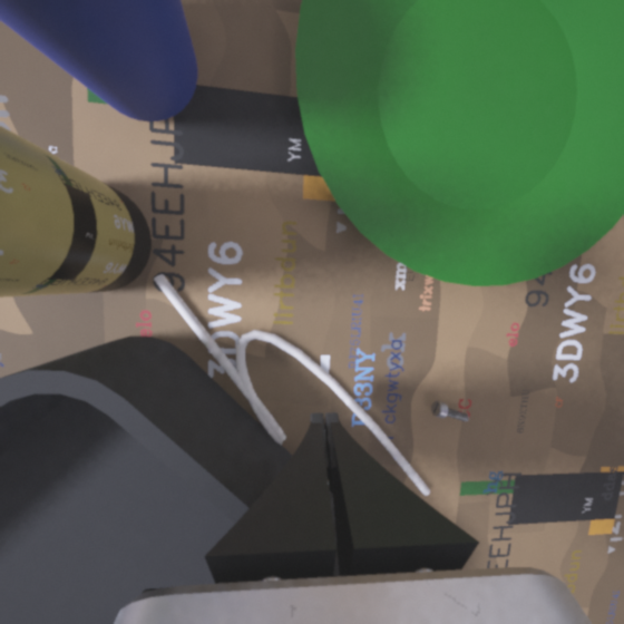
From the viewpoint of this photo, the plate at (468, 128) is 135 mm away.
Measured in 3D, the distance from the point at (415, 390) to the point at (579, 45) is 210 mm.
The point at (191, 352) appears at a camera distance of 138 mm.
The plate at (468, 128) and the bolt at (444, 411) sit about 160 mm from each other.
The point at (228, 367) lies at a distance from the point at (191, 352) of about 23 mm.
